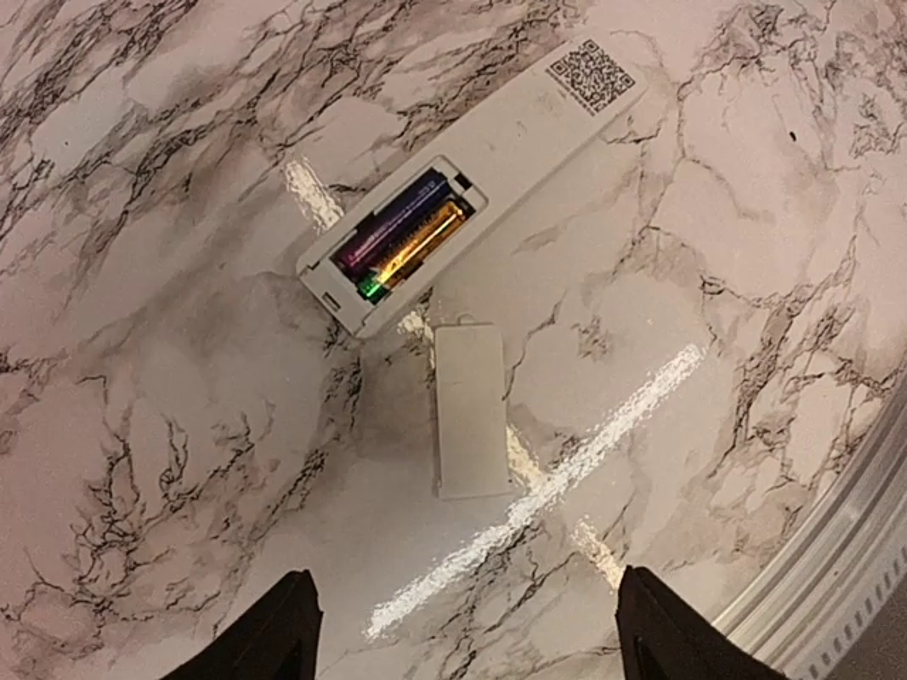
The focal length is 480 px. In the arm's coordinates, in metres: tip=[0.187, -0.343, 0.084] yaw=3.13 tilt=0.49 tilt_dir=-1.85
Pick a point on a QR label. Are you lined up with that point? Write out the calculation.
QR label: at (587, 71)
Spot straight below the gripper: (439, 507)
Gap right in the image ≈ 0.055 m
Gap up in the image ≈ 0.160 m
Image right, in the arm's axes = (cos(yaw), sin(yaw)) = (cos(3.13), sin(3.13)) = (-1.000, 0.012)
Image up, in the arm's axes = (-sin(yaw), cos(yaw)) = (-0.012, -1.000)
Move = gap right * image right + gap up * image up = 0.055 * (-1.000, 0.012) + 0.160 * (-0.012, -1.000) = (-0.057, -0.159) m
Target = tip + move = (0.187, -0.343) + (-0.057, -0.159) = (0.130, -0.502) m
Distance to move = sqrt((-0.057)^2 + (-0.159)^2) = 0.169 m
Lined up (within 0.02 m)? 0.169 >= 0.02, so no
